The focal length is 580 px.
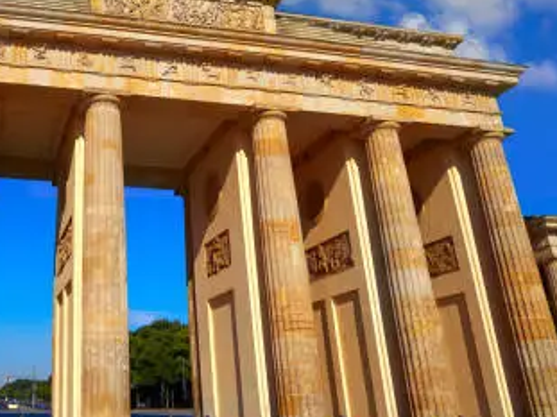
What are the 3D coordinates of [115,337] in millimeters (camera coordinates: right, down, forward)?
(-4050, 3191, 14074)

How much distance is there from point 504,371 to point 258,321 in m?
7.95

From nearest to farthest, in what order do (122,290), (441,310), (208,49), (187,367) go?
(122,290)
(208,49)
(441,310)
(187,367)

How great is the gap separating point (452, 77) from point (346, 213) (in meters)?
6.02

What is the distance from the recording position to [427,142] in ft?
71.5

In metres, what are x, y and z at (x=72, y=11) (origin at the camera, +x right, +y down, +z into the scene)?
(-6.03, -5.77, 16.33)

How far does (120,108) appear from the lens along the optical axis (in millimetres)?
16743

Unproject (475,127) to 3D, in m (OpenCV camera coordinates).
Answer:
(6.77, -2.81, 20.47)

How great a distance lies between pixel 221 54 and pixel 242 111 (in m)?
1.89

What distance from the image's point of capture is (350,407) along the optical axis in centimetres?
1905

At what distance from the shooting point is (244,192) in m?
18.7

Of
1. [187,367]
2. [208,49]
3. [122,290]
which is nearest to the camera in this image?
[122,290]

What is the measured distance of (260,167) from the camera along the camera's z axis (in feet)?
57.3

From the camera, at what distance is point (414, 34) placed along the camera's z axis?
22453 mm

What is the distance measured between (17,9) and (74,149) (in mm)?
4343

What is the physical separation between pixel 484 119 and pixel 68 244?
48.6 ft

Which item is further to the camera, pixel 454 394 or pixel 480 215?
pixel 480 215

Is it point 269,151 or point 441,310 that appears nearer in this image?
point 269,151

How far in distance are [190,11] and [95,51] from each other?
12.2ft

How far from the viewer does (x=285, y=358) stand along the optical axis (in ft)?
51.3

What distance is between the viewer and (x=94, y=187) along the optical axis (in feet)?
50.2

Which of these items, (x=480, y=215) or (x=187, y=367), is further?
(x=187, y=367)

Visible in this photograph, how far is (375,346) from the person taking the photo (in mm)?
18164
